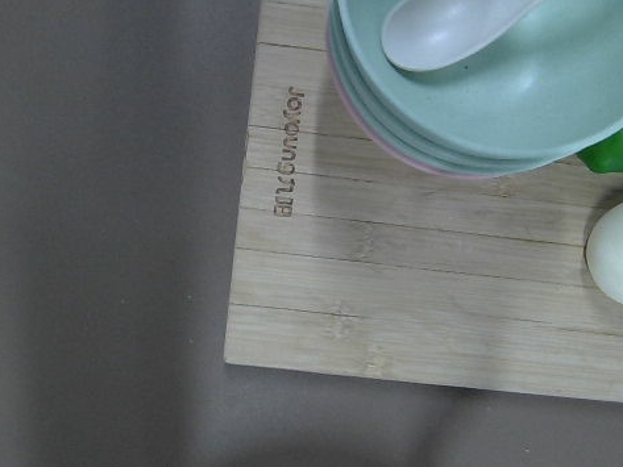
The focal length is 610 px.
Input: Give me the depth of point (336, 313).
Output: about 0.341 m
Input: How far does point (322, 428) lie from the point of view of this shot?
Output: about 0.348 m
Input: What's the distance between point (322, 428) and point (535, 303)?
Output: about 0.141 m
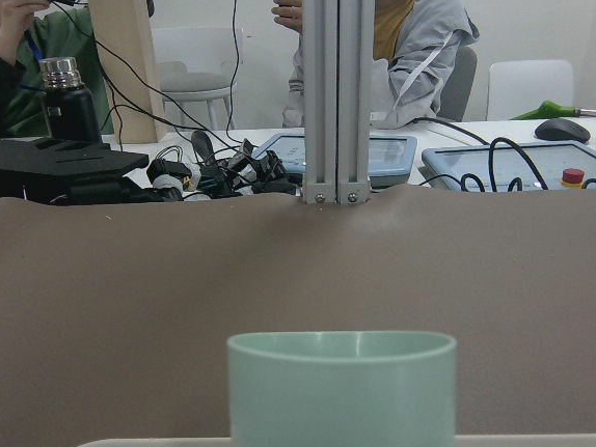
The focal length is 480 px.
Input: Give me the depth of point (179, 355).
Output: about 0.298 m
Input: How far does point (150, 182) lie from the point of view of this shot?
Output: about 0.671 m
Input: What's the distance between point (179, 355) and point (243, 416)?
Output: about 0.182 m
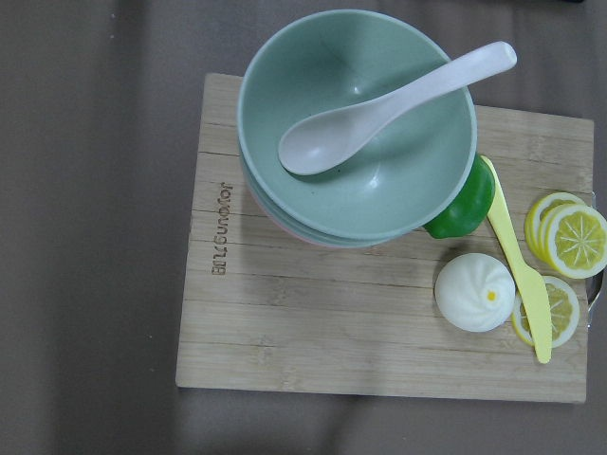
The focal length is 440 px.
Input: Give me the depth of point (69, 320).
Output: about 0.327 m
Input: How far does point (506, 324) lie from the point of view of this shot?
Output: about 0.360 m
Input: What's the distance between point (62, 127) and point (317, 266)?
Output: about 0.224 m
